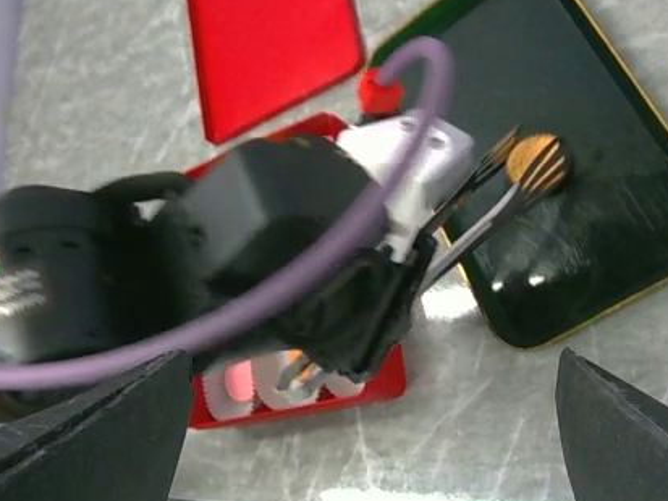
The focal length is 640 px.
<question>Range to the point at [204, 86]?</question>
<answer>0.730 m</answer>
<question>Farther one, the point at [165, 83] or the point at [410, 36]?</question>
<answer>The point at [165, 83]</answer>
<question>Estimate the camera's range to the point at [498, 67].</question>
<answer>0.536 m</answer>
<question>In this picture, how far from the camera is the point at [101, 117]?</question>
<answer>0.836 m</answer>
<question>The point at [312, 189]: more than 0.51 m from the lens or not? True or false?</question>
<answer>False</answer>
